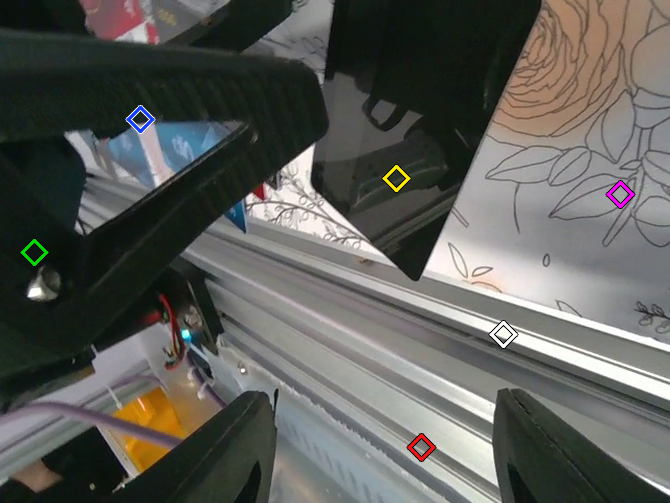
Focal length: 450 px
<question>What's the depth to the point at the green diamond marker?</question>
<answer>That's 92 mm.</answer>
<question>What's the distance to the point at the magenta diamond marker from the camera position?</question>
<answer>The point at the magenta diamond marker sits about 80 mm away.</answer>
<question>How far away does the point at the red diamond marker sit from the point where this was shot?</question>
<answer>Around 178 mm.</answer>
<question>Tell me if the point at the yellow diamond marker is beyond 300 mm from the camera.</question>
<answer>no</answer>
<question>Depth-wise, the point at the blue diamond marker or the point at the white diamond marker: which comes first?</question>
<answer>The nearer one is the point at the blue diamond marker.</answer>
